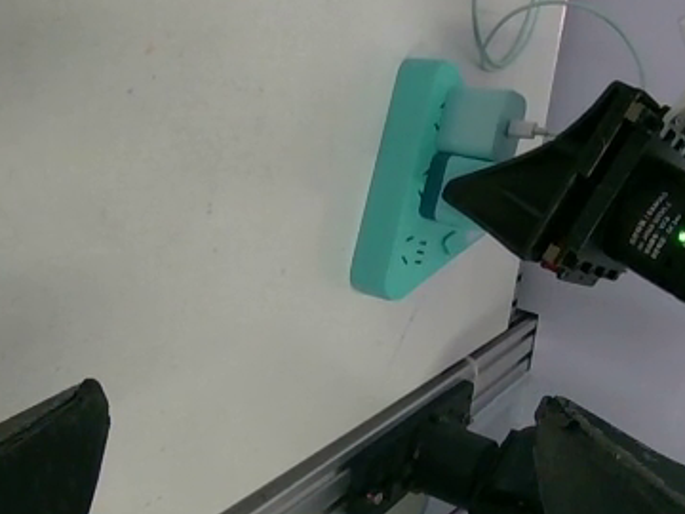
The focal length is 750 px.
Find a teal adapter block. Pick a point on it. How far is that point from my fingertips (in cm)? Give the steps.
Where the fingertips would meet: at (319, 407), depth ≈ 14.9 cm
Teal adapter block: at (442, 124), depth ≈ 45.9 cm
Forward = object depth - fingertip depth = 45.9 - 14.9 = 31.0 cm
Right of the fingertips ≈ 6.3 cm
Down from the fingertips ≈ -13.7 cm
Total distance = √(forward² + right² + down²) = √(31.0² + 6.3² + (-13.7)²) = 34.5 cm
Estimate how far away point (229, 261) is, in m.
0.375
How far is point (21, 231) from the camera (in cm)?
27.2
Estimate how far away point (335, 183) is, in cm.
43.7
